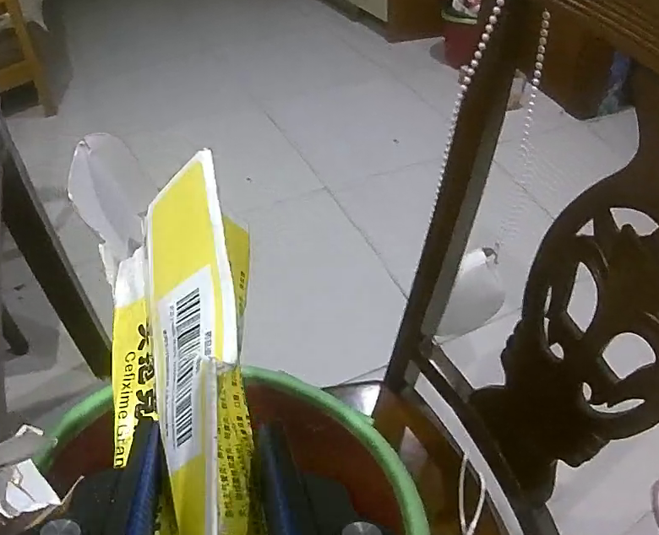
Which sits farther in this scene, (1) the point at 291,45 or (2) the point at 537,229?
(1) the point at 291,45

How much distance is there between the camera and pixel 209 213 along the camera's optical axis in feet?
0.396

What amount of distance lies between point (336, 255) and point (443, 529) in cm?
89.2

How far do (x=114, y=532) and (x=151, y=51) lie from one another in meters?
2.521

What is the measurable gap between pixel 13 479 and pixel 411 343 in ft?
1.568

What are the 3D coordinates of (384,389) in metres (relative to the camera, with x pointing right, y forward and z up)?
(0.071, 0.630, -0.148)

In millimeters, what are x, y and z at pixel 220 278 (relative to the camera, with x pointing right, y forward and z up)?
(-23, 109, -2)

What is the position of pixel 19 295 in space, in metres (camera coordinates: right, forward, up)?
(-0.806, 1.186, -0.066)

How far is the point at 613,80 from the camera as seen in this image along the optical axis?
1.832 meters

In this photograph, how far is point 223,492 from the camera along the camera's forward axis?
0.094 metres

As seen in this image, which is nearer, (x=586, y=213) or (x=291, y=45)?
(x=586, y=213)

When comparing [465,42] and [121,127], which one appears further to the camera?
[465,42]

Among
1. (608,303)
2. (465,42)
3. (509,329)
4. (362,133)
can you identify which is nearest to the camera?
(608,303)

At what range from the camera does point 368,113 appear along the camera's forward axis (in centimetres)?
180.8

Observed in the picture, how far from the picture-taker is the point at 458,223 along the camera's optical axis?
0.462 metres

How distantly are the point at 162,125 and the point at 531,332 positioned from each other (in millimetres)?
1630

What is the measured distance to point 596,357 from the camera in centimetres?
35.7

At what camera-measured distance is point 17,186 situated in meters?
0.664

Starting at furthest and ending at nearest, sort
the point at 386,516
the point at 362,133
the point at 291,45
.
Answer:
the point at 291,45 > the point at 362,133 > the point at 386,516

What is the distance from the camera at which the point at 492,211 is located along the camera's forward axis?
148.2 centimetres

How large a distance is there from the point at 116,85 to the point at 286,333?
1.481 m

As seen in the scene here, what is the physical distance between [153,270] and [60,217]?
1476 millimetres

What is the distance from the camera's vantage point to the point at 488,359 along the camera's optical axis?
1.144m
